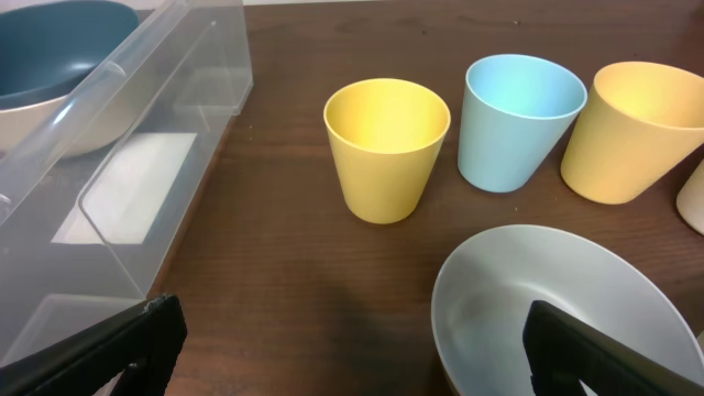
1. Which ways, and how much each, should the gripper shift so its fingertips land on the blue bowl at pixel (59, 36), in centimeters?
27.0 cm to the left; 7.0 cm up; 28.6 cm forward.
